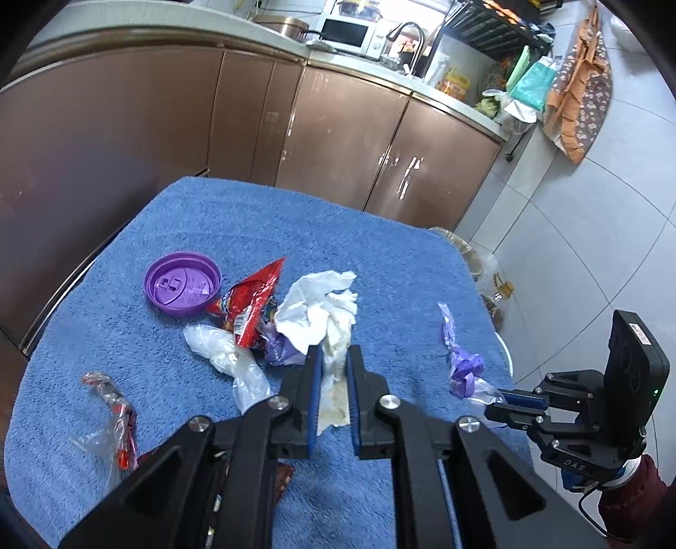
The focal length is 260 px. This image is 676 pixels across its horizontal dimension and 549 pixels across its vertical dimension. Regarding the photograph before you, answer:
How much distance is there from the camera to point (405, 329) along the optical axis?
311 mm

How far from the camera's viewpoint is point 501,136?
2.619 feet

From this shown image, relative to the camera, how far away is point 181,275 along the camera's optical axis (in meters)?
0.259

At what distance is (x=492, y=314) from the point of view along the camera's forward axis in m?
0.794

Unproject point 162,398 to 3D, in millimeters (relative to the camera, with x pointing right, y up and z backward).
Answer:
(-148, -98, -172)

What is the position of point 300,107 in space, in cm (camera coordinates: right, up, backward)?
(-14.6, 75.3, -91.2)

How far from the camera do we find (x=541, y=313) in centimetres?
64.3

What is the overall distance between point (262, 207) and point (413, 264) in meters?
0.265

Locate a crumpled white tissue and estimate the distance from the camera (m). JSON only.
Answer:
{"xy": [335, 338], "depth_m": 0.118}

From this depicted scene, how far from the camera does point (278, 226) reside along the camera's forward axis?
0.375 m

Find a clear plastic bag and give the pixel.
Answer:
(227, 355)

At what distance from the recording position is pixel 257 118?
678 mm

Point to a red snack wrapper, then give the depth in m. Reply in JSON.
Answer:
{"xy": [254, 308], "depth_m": 0.190}

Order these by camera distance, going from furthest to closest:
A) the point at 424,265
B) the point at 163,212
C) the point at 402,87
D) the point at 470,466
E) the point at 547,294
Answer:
1. the point at 402,87
2. the point at 547,294
3. the point at 424,265
4. the point at 163,212
5. the point at 470,466

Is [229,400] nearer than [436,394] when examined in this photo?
Yes

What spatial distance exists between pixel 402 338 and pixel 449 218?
1.049m

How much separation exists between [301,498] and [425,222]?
1.233 meters

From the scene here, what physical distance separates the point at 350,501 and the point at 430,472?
172 mm

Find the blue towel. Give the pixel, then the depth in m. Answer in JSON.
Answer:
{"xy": [380, 262], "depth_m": 0.390}

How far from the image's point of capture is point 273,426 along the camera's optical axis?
70 mm

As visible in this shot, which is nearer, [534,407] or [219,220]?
[534,407]
